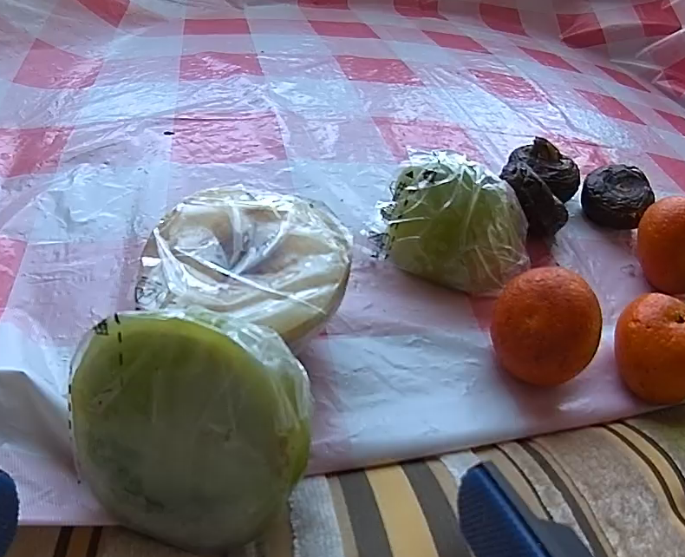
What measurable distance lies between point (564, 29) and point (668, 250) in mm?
514

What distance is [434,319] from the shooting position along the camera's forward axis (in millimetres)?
191

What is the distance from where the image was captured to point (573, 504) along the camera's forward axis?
0.413 feet

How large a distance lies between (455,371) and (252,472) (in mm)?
89

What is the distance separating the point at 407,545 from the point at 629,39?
2.242ft

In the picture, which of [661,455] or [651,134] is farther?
[651,134]

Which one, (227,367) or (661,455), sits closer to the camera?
(227,367)

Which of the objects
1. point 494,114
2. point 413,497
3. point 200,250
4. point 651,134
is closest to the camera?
point 413,497

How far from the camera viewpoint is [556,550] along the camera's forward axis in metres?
0.076

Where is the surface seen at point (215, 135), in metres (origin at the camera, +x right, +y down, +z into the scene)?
(-0.064, -0.076, 0.269)

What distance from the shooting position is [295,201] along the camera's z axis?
17.1cm

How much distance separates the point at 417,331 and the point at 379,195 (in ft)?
0.269

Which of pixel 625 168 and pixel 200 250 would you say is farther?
pixel 625 168

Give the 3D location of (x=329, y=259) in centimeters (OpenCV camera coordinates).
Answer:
(-0.4, -0.5, 15.7)

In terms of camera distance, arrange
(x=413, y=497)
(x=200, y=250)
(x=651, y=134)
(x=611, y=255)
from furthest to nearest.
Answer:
1. (x=651, y=134)
2. (x=611, y=255)
3. (x=200, y=250)
4. (x=413, y=497)

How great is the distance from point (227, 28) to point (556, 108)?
0.924ft

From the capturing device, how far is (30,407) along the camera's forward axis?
0.398 feet

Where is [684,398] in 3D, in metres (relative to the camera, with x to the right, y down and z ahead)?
(0.131, 0.040, 0.168)

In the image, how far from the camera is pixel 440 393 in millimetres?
167

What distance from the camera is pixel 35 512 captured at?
109mm

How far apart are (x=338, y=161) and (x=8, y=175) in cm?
16.4

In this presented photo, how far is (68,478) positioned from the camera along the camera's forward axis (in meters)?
0.120

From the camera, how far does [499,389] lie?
0.172 m
